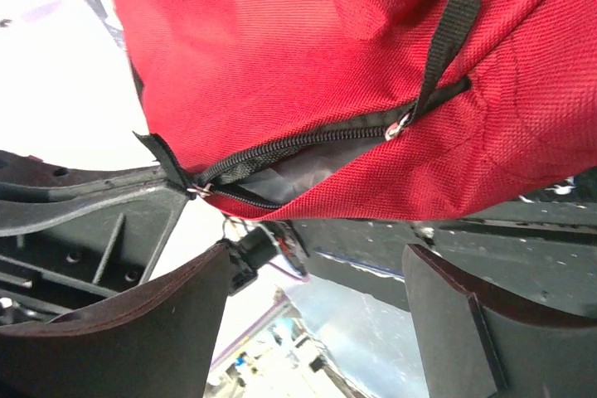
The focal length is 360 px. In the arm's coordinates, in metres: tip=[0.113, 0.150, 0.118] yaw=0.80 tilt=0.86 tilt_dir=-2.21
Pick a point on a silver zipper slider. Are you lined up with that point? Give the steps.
Silver zipper slider: at (398, 126)
Where the gripper would land if it went straight down: (358, 216)
Gap right in the image ~ -0.001 m
Gap up in the image ~ 0.042 m
Image right, in the arm's axes = (cos(yaw), sin(yaw)) = (cos(0.80), sin(0.80)) = (0.697, 0.717)
Image up, in the arm's axes = (-sin(yaw), cos(yaw)) = (-0.717, 0.697)
Move = gap right * image right + gap up * image up = -0.001 * (0.697, 0.717) + 0.042 * (-0.717, 0.697) = (-0.031, 0.029) m
Goal = tip + move = (0.113, 0.150) + (-0.031, 0.029) = (0.082, 0.179) m
Length of the move = sqrt((-0.031)**2 + 0.029**2) = 0.042 m
Lined up (within 0.02 m)? 0.042 >= 0.02, so no
